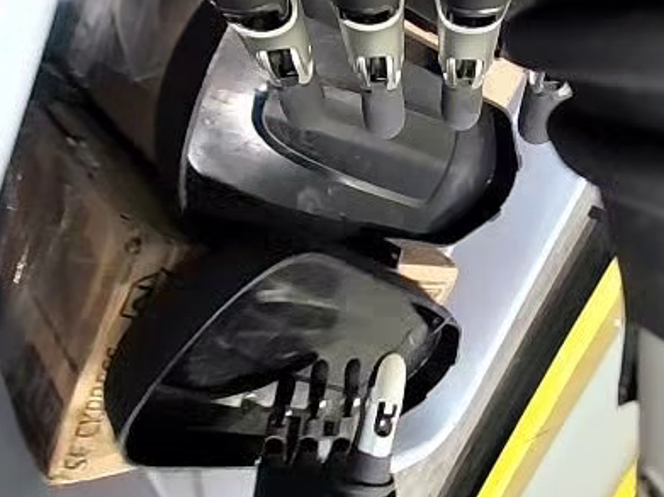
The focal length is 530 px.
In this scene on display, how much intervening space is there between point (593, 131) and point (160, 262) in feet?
0.887

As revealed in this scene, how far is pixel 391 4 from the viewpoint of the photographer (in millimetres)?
132

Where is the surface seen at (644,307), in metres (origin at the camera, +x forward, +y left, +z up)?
(0.059, -0.037, -0.007)

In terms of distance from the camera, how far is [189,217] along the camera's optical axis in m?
0.318

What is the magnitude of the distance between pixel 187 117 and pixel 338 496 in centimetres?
21.6

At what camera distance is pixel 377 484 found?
0.920 feet

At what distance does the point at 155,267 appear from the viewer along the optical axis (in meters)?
0.297

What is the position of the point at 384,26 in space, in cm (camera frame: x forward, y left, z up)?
(13.9, -1.4, 5.9)

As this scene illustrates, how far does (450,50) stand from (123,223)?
209 mm

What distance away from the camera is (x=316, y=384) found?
0.366 metres

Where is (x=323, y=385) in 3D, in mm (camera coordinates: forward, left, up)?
(367, 5, -94)

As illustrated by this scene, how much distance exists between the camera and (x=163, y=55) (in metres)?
0.338

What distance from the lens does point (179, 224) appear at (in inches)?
12.34

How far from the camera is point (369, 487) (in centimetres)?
27.9

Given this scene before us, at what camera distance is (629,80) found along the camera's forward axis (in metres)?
0.047

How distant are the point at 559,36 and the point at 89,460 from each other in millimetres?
348

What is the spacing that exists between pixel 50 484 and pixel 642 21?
36.1 cm
